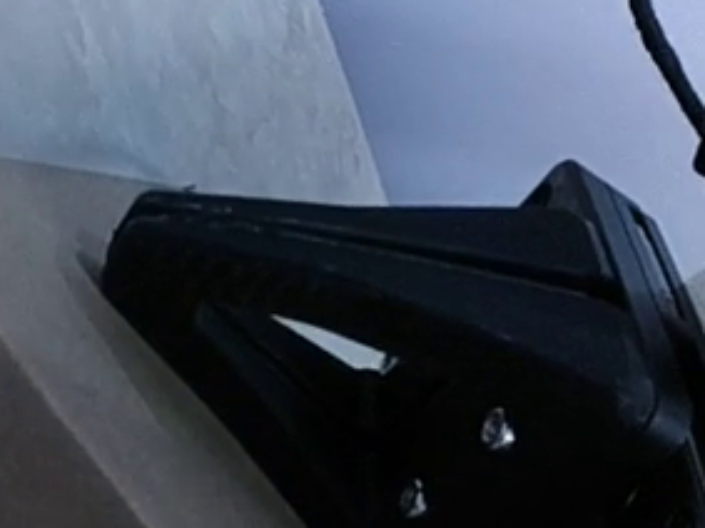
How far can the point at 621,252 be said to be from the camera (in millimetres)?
151

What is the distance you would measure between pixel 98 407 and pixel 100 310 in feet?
0.083

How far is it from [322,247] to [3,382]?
50mm

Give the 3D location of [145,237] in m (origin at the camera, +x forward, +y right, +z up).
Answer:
(0.126, -0.030, 0.004)

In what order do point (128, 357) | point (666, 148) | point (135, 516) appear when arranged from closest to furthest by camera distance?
1. point (135, 516)
2. point (128, 357)
3. point (666, 148)

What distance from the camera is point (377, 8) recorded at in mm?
628

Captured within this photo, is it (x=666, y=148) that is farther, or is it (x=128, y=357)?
(x=666, y=148)

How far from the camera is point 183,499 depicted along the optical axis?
0.106m

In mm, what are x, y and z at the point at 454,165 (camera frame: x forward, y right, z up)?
(650, 76, 73)

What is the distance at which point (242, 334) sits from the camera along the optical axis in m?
0.138

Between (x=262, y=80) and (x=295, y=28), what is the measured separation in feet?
0.284

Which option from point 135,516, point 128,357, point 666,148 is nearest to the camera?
point 135,516

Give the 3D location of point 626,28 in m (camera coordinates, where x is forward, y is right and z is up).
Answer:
(0.594, 0.195, 0.169)

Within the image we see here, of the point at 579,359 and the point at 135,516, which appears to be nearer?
the point at 135,516

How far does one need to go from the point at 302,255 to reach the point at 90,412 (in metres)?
0.039

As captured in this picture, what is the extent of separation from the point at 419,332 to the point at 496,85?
530 millimetres

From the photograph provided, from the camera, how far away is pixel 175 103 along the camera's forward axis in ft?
1.106

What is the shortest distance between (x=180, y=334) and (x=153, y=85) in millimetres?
211

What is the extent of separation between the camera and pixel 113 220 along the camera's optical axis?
0.154 m

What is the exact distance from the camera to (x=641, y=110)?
1.997 feet

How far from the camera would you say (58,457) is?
0.094m

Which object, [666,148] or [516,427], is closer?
[516,427]

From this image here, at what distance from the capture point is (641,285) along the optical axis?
0.147 m
